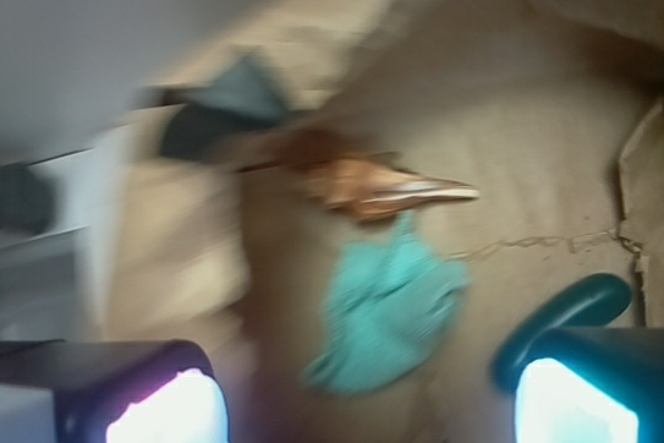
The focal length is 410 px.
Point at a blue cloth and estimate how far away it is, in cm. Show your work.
Location: (391, 302)
Edge pixels: (359, 392), (416, 237)
Size in the image = √((416 - 359)² + (392 - 237)²) = 165 px
Real size ≈ 7.3 cm
Distance from the camera = focal length · real size / size in the image = 410 · 7.3 / 165 = 18.1 cm
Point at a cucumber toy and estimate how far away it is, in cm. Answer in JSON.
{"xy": [601, 296], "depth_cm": 17.2}
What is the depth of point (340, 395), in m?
0.192
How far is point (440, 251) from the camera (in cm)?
19.8
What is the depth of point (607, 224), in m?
0.193
